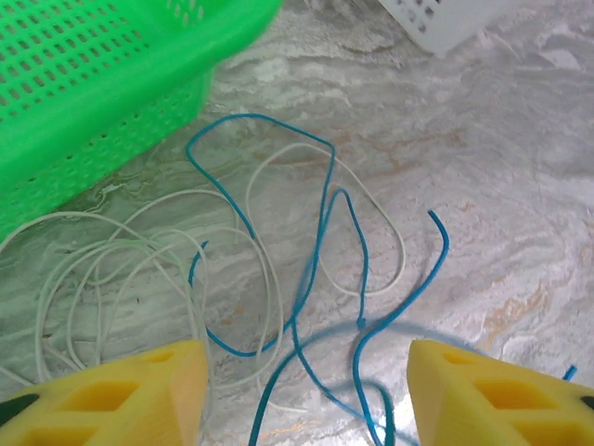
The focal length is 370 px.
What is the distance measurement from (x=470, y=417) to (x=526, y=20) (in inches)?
13.31

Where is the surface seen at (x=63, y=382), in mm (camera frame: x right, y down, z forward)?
(-45, 30, 69)

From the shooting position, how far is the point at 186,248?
18.5 centimetres

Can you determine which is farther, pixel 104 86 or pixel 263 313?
pixel 263 313

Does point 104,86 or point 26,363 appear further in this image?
point 26,363

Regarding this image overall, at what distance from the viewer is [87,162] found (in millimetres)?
148

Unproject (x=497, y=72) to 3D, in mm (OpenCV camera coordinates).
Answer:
(145, -111, 266)

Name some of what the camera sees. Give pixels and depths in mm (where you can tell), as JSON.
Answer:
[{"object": "marbled table", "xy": [520, 177], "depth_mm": 241}, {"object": "green basket", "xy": [93, 74]}]

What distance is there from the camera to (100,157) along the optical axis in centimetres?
15.1

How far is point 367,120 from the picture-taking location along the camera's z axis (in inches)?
9.08

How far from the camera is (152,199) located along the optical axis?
0.622ft

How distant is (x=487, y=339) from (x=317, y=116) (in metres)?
0.163

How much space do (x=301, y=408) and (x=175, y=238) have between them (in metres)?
0.104

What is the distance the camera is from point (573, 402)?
0.061 meters

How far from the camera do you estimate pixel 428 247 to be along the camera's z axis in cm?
21.3

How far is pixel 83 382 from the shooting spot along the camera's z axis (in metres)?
0.069

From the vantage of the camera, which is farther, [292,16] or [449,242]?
[292,16]

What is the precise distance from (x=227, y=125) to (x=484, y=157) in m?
0.167
